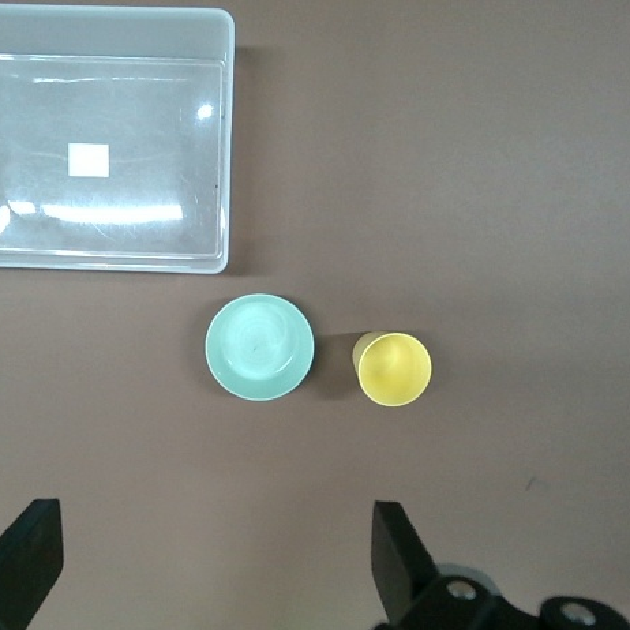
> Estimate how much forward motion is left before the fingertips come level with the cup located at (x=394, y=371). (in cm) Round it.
42
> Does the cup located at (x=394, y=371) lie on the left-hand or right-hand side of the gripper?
right
